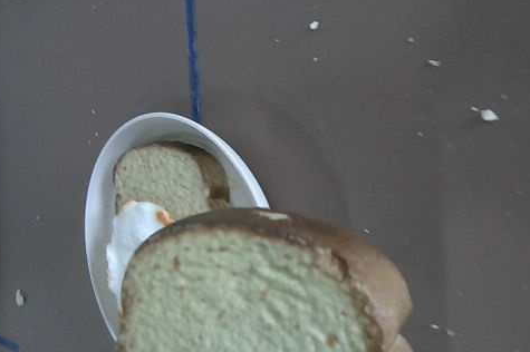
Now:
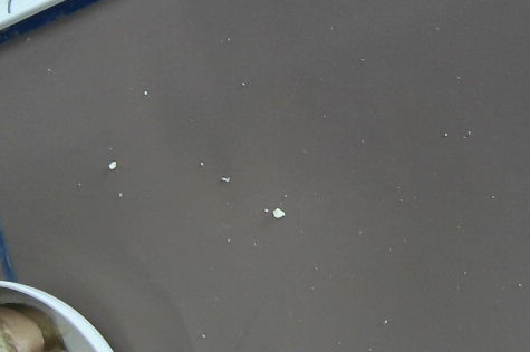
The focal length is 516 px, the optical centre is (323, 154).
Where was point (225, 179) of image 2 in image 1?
[434, 63]
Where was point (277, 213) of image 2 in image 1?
[487, 114]
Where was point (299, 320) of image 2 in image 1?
[479, 245]
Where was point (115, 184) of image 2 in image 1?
[312, 46]
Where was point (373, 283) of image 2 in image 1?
out of view
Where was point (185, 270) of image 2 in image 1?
[363, 155]
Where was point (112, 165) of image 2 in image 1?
[313, 25]
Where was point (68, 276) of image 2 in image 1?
[247, 133]
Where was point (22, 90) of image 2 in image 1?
out of view
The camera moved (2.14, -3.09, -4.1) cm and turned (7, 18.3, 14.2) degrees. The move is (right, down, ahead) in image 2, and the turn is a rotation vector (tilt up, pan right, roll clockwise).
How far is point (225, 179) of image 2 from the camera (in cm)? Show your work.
Match in image 1: (434, 63)
Lens distortion: small
With the camera's turn undone = (434, 63) rotated by (-7, -18.3, -14.2) degrees = (251, 124)
Shift in y = 124 - 179 = -55 px
Pixels from centre = 124 - 154 = -30 px
Depth = (focal length · move down - pixels from centre · move ahead) / shift = (516 · (-3.09) - (-30) · (-4.1)) / (-55) = (-1594.44 - 123) / (-55) = -1717.44 / (-55) = 31.2 cm
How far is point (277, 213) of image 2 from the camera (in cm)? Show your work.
Match in image 1: (487, 114)
Lens distortion: small
With the camera's turn undone = (487, 114) rotated by (-7, -18.3, -14.2) degrees = (312, 160)
Shift in y = 160 - 213 = -53 px
Pixels from centre = 160 - 154 = 6 px
Depth = (focal length · move down - pixels from centre · move ahead) / shift = (516 · (-3.09) - 6 · (-4.1)) / (-53) = (-1594.44 - (-24.6)) / (-53) = -1569.84 / (-53) = 29.6 cm
